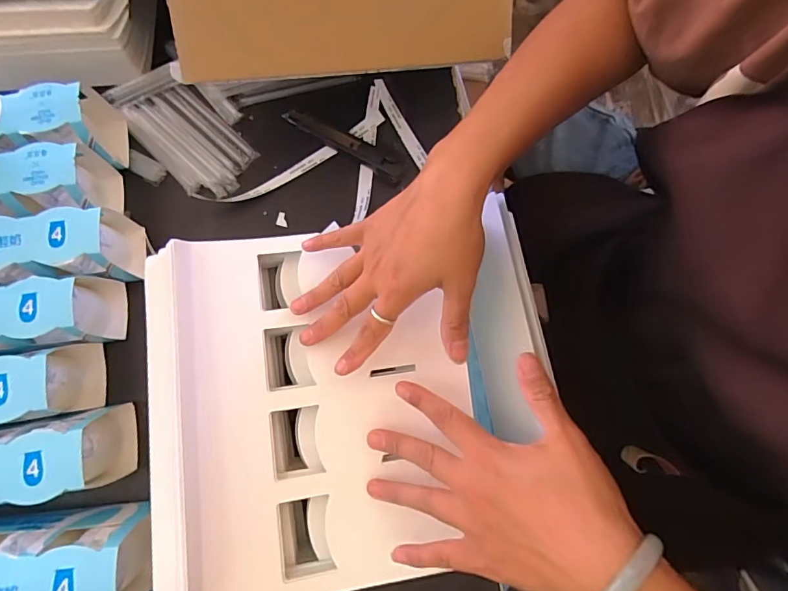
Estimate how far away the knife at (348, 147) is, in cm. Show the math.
Opposite edges: (289, 111), (404, 179)
True span across the line of sight ~ 15.9 cm
Apparent span = sqrt((404 - 289)**2 + (179 - 111)**2) = 134 px
Focal length ~ 470 px
Distance = focal length * true span / apparent span = 470 * 15.9 / 134 = 55.8 cm
